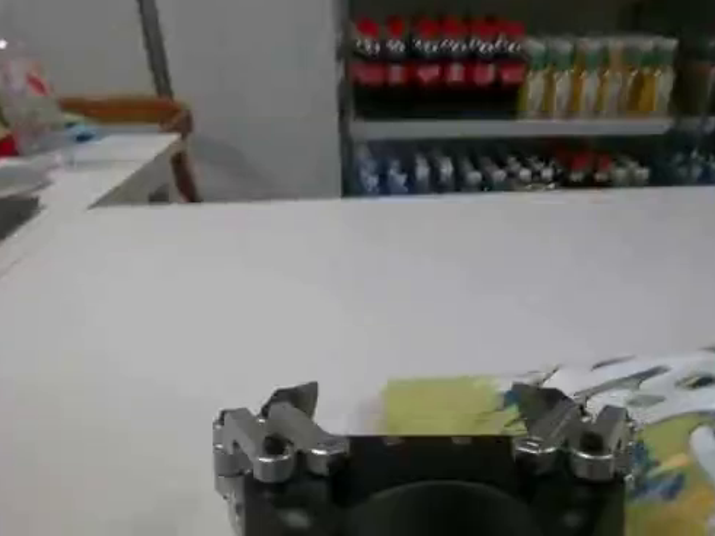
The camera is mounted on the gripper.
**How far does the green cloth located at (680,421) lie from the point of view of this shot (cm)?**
25.2

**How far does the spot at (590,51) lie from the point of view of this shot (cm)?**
119.7

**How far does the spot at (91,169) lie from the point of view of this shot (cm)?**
74.6

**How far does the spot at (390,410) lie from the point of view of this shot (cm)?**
28.6

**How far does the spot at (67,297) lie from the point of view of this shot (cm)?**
41.6

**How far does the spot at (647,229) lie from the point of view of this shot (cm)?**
49.7

